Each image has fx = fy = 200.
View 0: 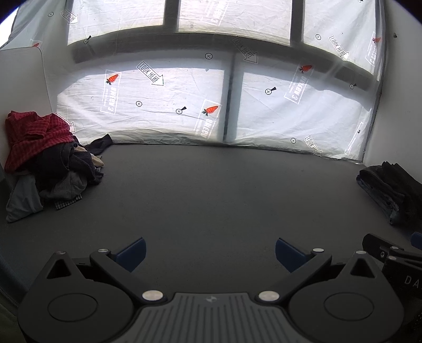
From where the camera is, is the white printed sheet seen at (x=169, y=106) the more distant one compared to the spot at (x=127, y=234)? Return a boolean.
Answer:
true
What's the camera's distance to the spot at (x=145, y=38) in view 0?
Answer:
About 60.4 centimetres.
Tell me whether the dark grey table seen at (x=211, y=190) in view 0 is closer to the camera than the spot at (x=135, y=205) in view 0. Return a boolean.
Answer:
false
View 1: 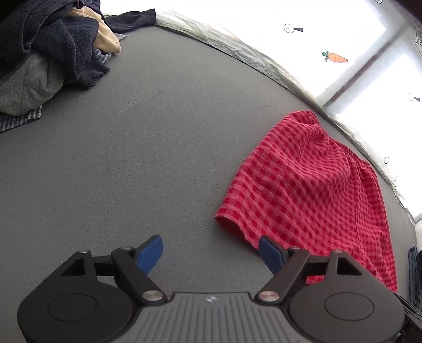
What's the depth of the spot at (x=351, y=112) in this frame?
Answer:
Somewhere near 44.4 centimetres.
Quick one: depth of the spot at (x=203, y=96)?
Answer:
30.6 centimetres from the camera.
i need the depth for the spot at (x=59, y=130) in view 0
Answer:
54.6 centimetres, roughly.
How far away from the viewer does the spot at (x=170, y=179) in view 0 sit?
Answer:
About 64.7 centimetres.
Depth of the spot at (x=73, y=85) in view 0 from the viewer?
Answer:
66.1 centimetres from the camera.
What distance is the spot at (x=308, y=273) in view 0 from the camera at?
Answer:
7.3 centimetres.
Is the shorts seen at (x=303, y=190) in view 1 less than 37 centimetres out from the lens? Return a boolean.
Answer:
true
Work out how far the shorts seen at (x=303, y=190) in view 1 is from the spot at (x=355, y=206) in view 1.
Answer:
About 18.3 centimetres.
